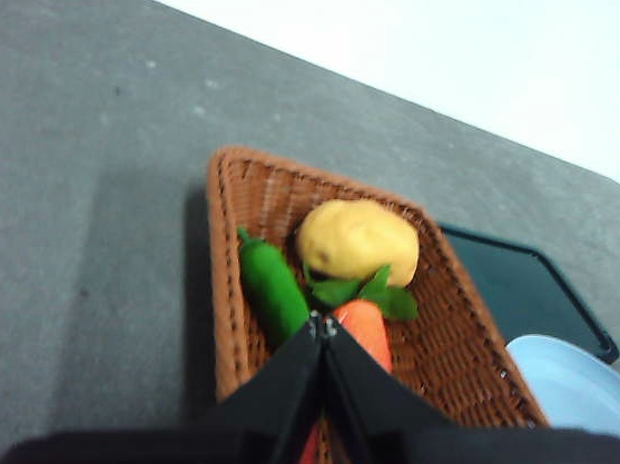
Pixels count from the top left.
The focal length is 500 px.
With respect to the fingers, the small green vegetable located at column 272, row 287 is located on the left.
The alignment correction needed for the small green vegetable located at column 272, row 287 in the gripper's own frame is 1.2 inches to the left and 2.6 inches down.
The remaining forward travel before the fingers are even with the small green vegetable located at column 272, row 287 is 6.2 inches.
